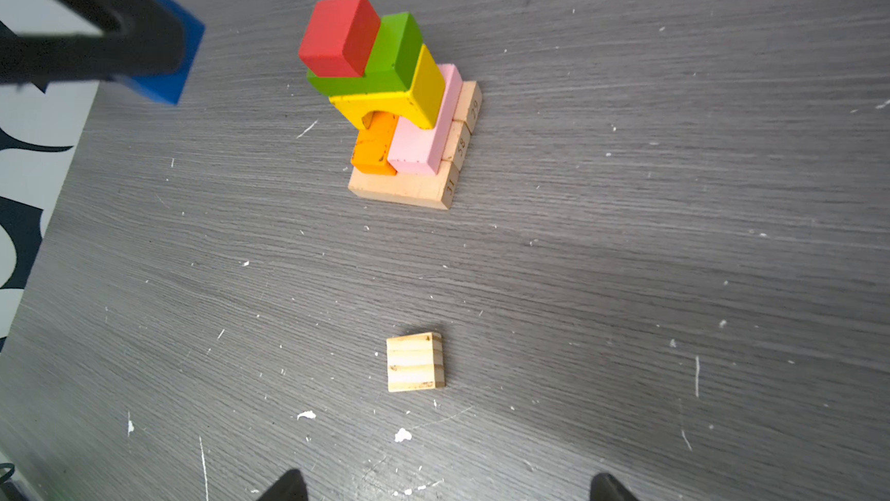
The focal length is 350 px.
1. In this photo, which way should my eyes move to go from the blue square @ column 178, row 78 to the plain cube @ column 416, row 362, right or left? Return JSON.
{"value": "right"}
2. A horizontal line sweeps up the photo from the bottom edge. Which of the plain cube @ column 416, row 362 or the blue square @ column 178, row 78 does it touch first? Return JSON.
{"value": "the plain cube"}
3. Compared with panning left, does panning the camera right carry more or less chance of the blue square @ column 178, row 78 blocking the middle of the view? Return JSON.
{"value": "less"}
